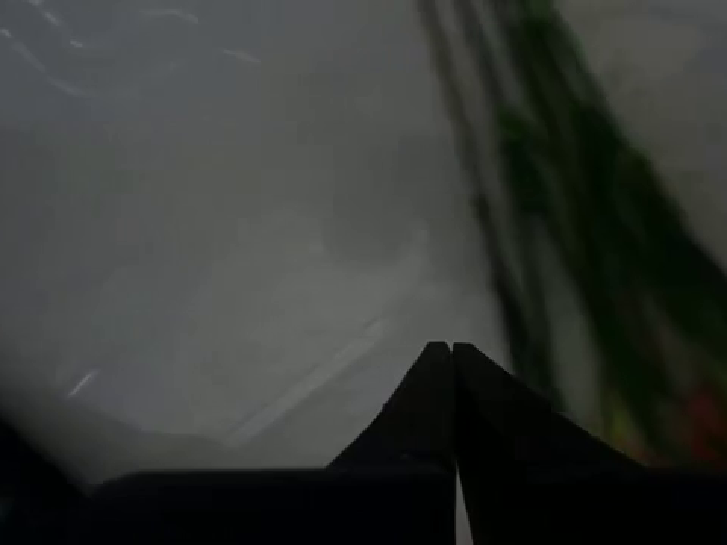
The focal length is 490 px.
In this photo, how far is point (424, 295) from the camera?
149mm

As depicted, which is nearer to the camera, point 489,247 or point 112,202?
point 489,247

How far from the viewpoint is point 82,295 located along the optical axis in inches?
7.08

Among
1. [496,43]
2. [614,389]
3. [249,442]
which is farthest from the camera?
[249,442]

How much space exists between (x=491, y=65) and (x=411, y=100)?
22 millimetres

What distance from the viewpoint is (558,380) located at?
147 millimetres

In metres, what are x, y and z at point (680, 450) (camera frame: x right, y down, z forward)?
(0.100, 0.056, 0.144)

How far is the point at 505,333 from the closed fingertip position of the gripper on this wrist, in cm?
4.5

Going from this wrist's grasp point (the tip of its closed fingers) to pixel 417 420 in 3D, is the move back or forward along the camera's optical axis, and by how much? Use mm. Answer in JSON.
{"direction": "back", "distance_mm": 41}

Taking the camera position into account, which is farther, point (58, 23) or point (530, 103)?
point (58, 23)

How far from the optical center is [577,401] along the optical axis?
148mm

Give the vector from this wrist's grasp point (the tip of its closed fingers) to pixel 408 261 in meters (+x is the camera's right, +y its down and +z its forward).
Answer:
(-0.007, -0.023, 0.038)

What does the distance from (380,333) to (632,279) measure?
0.077 m

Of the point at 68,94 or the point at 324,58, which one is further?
the point at 68,94

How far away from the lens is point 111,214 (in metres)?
0.164

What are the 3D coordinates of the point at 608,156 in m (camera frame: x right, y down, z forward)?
(0.063, -0.030, 0.122)

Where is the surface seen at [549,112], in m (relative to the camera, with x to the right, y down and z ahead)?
(0.047, -0.041, 0.121)

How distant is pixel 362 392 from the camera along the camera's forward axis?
16.7cm

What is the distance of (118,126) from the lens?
0.499 feet

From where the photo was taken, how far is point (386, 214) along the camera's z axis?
0.142m

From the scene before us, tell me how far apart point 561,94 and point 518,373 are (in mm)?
82

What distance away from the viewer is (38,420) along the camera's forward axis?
0.685 ft

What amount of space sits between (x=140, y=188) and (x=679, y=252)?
0.159 m

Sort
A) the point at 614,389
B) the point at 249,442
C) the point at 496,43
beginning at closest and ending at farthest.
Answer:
the point at 496,43
the point at 614,389
the point at 249,442

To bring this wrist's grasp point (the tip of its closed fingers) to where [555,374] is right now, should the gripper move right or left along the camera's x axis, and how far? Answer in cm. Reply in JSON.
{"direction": "right", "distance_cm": 3.9}

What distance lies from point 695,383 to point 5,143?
0.225 meters

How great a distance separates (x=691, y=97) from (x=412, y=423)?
0.353 ft
